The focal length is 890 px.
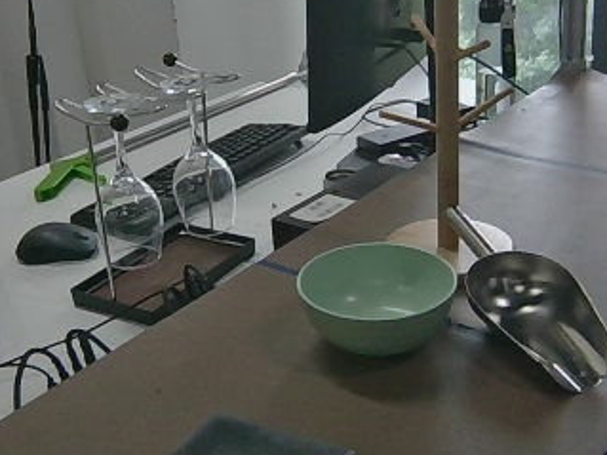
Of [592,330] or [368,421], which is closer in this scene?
[368,421]

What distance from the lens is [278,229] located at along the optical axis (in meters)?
1.09

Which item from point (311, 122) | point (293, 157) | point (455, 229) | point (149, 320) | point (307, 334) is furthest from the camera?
point (293, 157)

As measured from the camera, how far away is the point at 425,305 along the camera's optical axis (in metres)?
0.77

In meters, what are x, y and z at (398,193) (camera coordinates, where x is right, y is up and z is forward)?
(0.114, 0.041, 1.058)

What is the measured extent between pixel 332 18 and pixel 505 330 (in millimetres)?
567

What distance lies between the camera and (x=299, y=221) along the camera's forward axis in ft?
3.50

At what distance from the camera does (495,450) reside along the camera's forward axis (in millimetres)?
633

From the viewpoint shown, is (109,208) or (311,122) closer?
(109,208)

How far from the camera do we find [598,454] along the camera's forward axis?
0.62 m

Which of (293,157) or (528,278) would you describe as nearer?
(528,278)

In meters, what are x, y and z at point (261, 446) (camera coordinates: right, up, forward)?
(-0.029, -0.154, 0.630)

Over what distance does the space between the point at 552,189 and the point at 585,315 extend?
0.34m

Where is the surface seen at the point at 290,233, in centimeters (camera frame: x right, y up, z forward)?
(-1.6, -0.7, 107.5)

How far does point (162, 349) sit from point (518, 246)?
15.01 inches

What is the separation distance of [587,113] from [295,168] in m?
0.45

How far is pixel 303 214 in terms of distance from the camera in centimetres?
108.7

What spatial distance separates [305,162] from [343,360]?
72.6 cm

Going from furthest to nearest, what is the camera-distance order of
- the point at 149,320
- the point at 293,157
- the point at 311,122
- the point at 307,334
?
the point at 293,157 → the point at 311,122 → the point at 149,320 → the point at 307,334

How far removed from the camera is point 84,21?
266.2cm

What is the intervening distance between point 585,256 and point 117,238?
525mm

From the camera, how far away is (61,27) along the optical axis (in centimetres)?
268.9

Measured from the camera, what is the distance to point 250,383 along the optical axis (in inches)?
28.56
